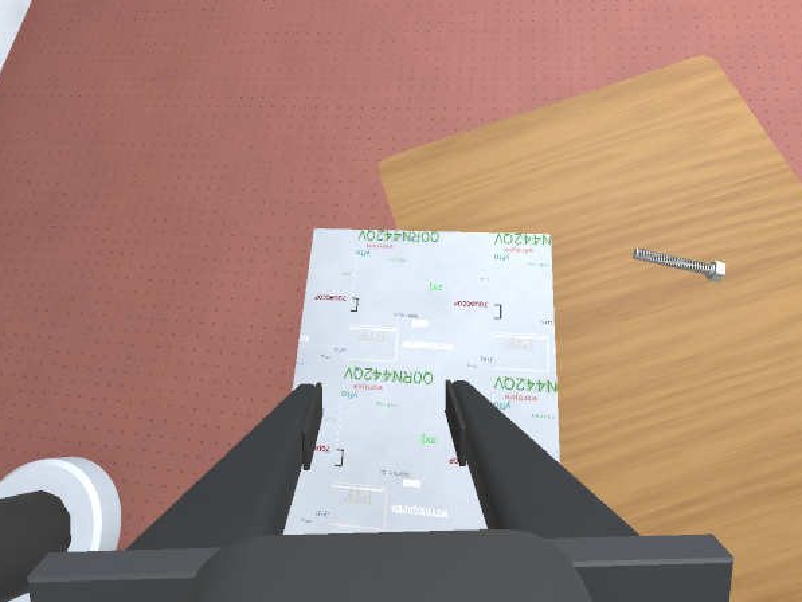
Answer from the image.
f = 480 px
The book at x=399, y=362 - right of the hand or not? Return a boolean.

True

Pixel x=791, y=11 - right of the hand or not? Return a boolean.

True

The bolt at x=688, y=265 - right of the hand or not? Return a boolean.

True

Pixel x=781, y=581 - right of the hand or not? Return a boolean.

True

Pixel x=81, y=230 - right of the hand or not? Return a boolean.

False

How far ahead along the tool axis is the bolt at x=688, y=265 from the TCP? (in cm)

14.9

